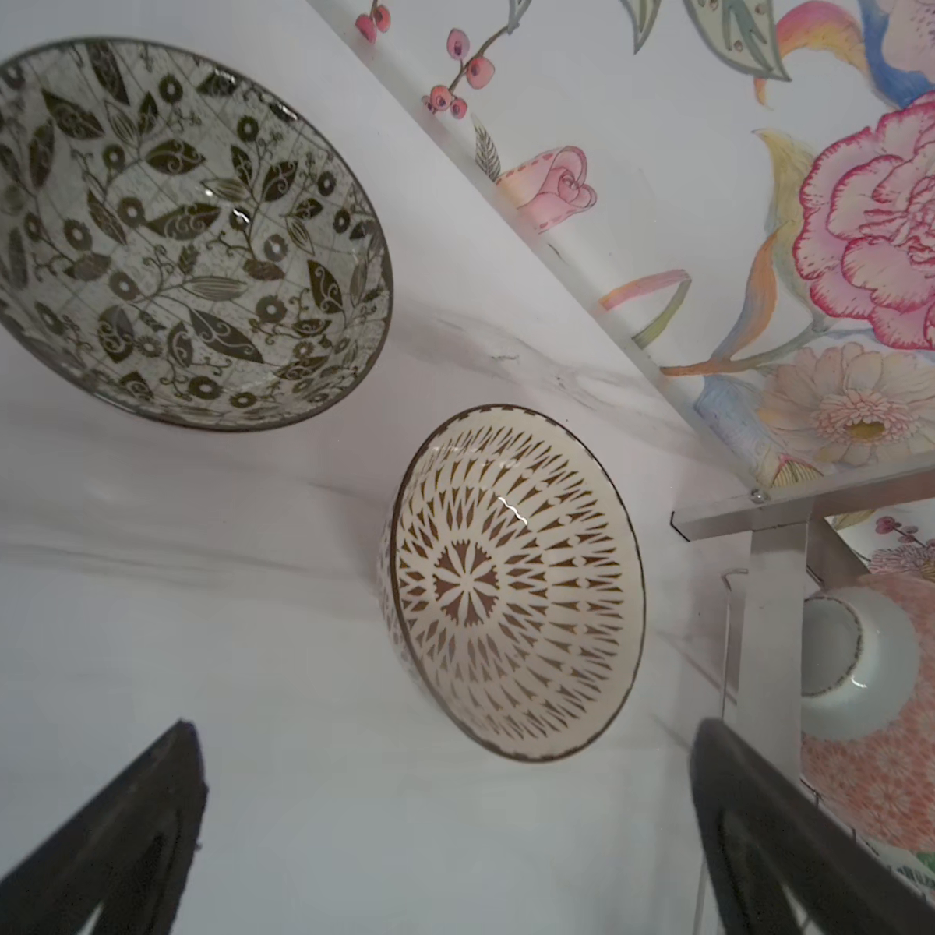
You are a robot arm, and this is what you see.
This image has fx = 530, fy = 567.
Query: When the floral bowl seen at 163,225 is dragged toward the photo's centre, which side of it trails, left or right?
Result: left
Query: Suppose two grippers wait at opposite side edges of the image. Which one, right or left, has the shorter reach to the floral bowl seen at 163,225?
Result: left
